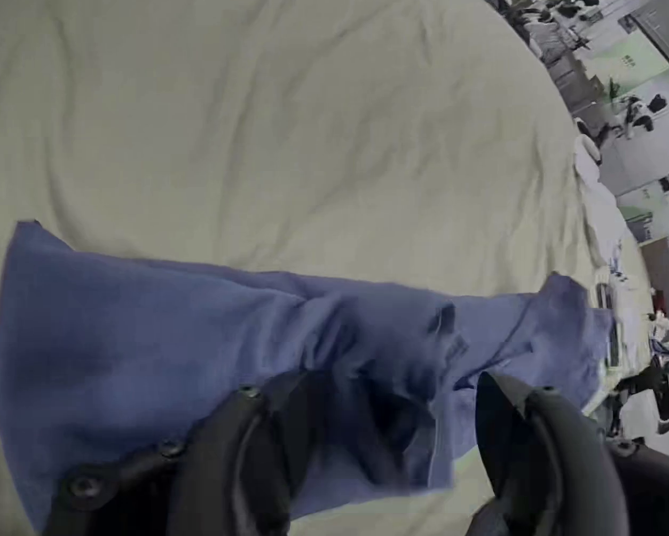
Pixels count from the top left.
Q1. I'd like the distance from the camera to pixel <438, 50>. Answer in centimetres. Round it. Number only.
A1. 29

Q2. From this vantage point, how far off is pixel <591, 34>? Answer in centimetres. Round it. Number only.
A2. 333

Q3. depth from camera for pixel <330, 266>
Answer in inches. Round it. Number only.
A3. 7

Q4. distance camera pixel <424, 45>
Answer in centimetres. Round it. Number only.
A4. 28

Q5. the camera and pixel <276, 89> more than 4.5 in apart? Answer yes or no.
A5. yes

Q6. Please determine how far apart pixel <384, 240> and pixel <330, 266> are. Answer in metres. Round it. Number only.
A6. 0.04

